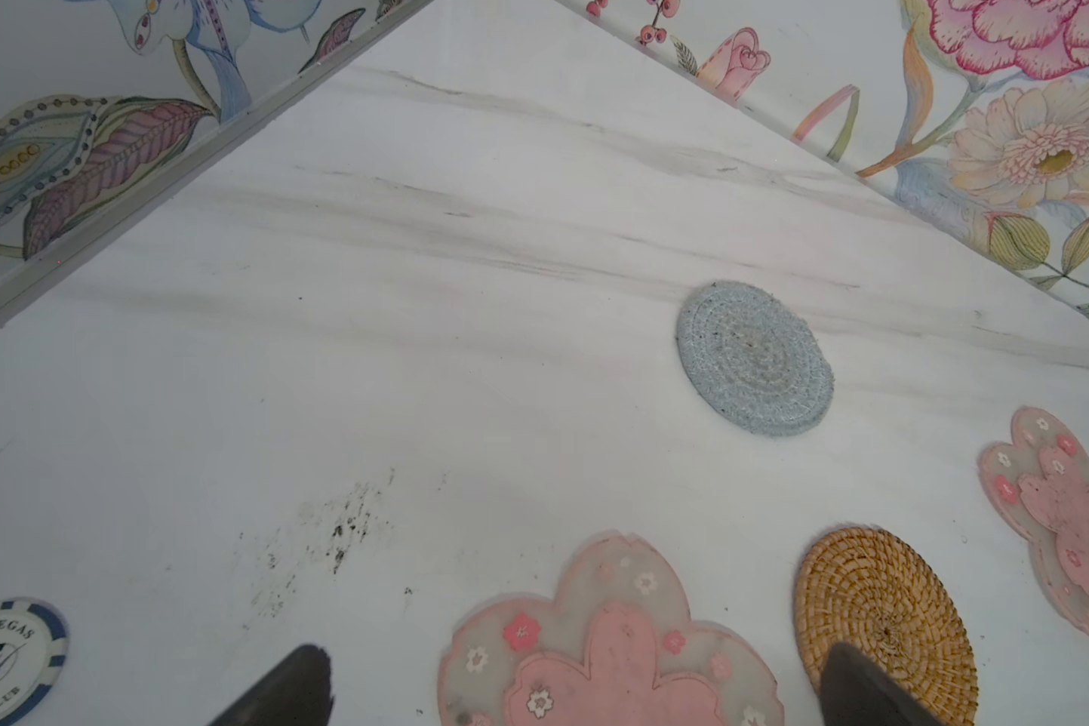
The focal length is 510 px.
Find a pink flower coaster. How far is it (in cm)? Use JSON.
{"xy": [610, 709], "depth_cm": 22.1}
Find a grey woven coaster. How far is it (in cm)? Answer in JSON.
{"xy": [757, 366], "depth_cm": 32.9}
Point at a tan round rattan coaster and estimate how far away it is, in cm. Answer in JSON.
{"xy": [872, 598], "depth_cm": 27.4}
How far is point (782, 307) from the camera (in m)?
0.359
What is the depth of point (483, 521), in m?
0.241
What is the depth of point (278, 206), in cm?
28.6
